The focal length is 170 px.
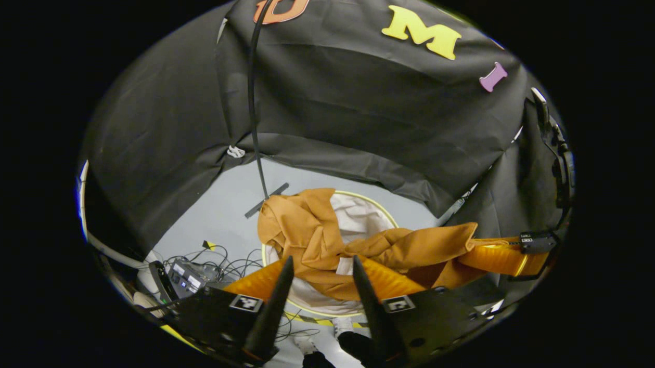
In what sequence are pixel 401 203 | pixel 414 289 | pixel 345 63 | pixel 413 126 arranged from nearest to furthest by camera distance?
pixel 414 289 < pixel 345 63 < pixel 413 126 < pixel 401 203

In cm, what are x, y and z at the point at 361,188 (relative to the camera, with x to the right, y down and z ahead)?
(21.9, 3.2, 105.9)

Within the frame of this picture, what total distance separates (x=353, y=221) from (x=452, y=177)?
86.9 cm

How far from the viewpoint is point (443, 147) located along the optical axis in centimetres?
74.8

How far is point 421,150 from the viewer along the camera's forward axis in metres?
0.822

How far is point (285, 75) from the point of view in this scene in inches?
22.64

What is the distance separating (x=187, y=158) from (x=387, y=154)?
117.2cm

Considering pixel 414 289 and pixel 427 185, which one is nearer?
pixel 414 289

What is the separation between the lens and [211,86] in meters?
0.544

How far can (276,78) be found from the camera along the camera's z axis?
59.1 centimetres

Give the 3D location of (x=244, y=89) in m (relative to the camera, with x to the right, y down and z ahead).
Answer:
(-0.418, -0.551, 0.638)

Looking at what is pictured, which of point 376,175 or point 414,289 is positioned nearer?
point 414,289

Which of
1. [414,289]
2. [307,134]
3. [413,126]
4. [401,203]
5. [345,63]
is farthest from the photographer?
[401,203]

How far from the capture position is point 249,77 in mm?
313

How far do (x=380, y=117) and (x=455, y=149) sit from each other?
494mm

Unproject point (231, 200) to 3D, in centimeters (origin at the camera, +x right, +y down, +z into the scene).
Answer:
(-52.6, 10.3, 80.3)

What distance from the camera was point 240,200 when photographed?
0.814 meters

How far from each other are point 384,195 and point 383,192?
1.12 inches

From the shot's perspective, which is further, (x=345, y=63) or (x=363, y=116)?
(x=363, y=116)

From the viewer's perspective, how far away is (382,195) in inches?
41.96

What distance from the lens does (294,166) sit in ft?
3.351

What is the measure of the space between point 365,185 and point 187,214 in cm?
114.8

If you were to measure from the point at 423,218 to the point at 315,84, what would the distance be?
3.767 ft
